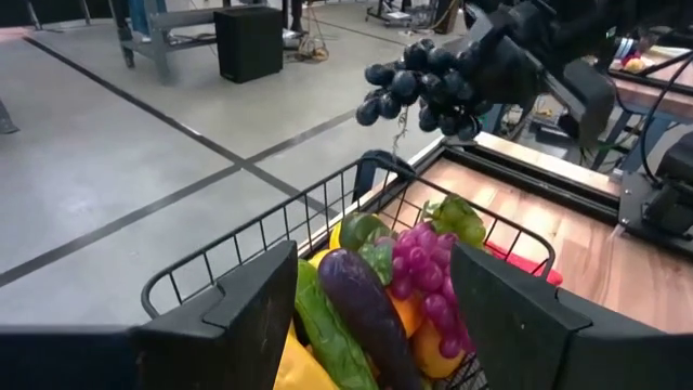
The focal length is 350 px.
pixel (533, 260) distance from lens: 47.5 cm
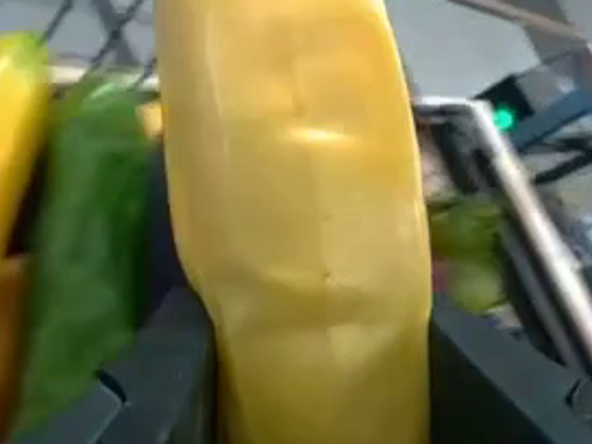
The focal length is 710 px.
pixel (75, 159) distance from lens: 21.0 cm
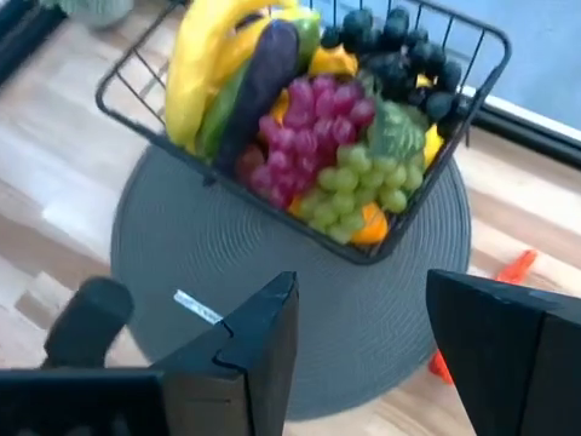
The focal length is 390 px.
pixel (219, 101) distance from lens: 37.4 cm
